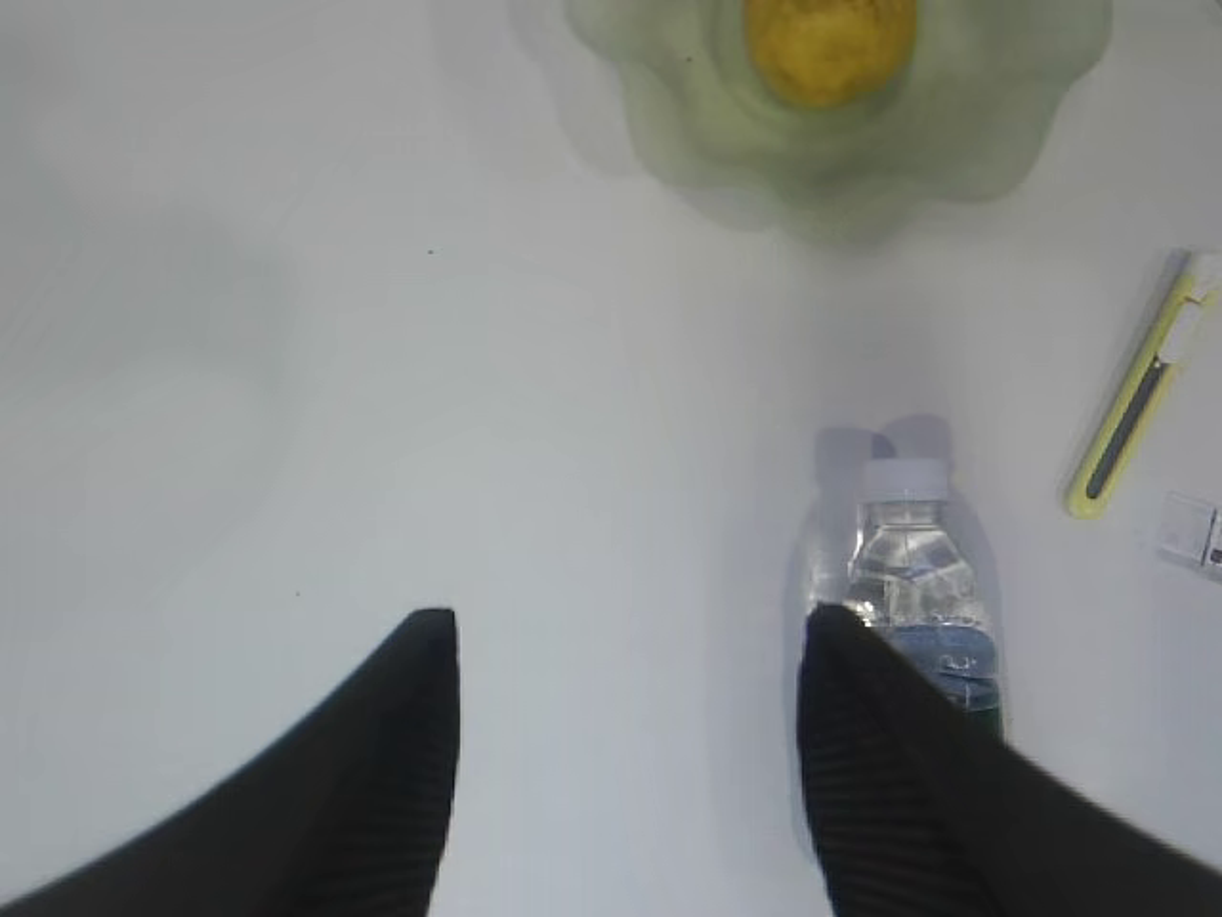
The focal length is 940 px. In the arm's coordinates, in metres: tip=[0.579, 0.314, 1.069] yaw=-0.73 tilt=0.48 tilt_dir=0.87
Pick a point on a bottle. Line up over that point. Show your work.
Bottle: at (909, 574)
Going straight down, the gripper lands at: (628, 584)
Gap right in the image: about 0.109 m
Gap up in the image: about 0.007 m
Image right, in the arm's axes = (cos(yaw), sin(yaw)) = (cos(-0.73), sin(-0.73)) = (0.745, -0.667)
Image up, in the arm's axes = (-sin(yaw), cos(yaw)) = (0.667, 0.745)
Move = gap right * image right + gap up * image up = 0.109 * (0.745, -0.667) + 0.007 * (0.667, 0.745) = (0.086, -0.067) m
Goal = tip + move = (0.579, 0.314) + (0.086, -0.067) = (0.665, 0.247) m
Distance to move = sqrt(0.086^2 + (-0.067)^2) = 0.109 m
Lined up to begin with (within 0.02 m)? 0.109 >= 0.02, so no
